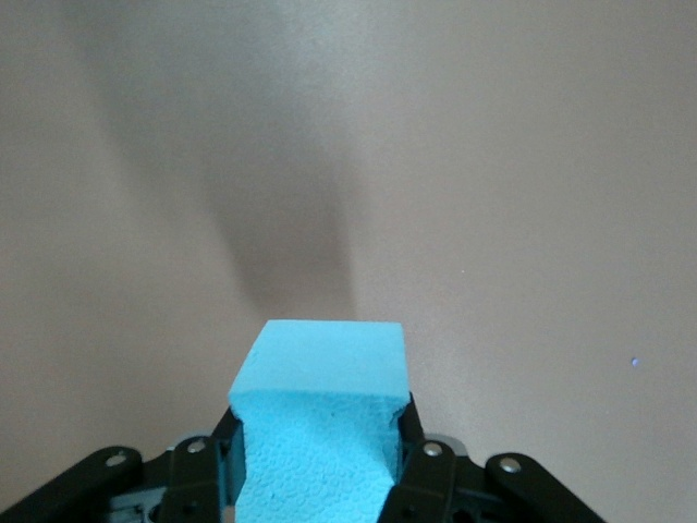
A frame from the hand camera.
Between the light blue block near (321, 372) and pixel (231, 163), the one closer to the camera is the light blue block near (321, 372).
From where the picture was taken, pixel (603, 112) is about 0.266 metres away.
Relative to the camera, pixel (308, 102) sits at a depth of 0.259 metres.
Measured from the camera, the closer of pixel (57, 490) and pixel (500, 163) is pixel (57, 490).
